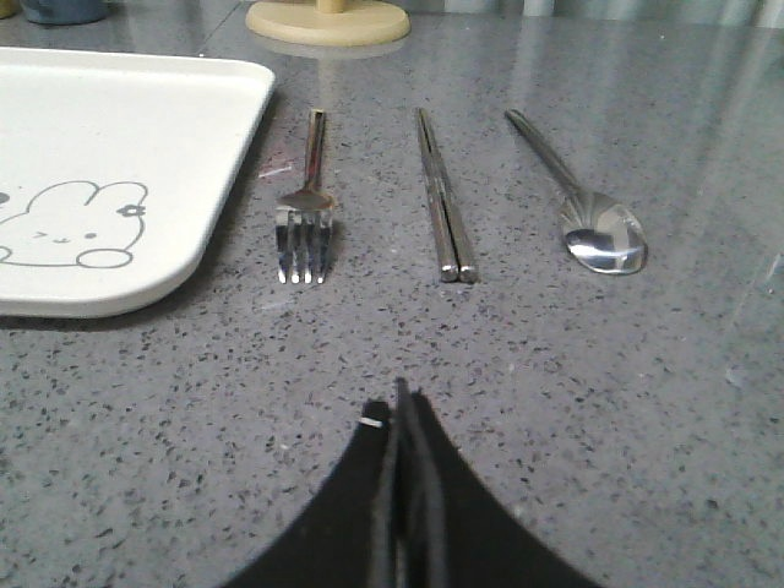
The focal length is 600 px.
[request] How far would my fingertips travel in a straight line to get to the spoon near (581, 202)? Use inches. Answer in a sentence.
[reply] The distance from the fingertips to the spoon near (581, 202) is 8.3 in.
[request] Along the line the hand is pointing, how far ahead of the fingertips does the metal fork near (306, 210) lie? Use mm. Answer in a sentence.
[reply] Measured along the approach axis, the fingertips are short of the metal fork near (306, 210) by 139 mm.
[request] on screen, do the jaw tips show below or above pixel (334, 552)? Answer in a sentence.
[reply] In the picture, the jaw tips are above pixel (334, 552).
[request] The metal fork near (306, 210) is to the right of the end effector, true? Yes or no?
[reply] No.
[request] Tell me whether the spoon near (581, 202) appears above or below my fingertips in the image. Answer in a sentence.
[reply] In the image, the spoon near (581, 202) is above the fingertips.
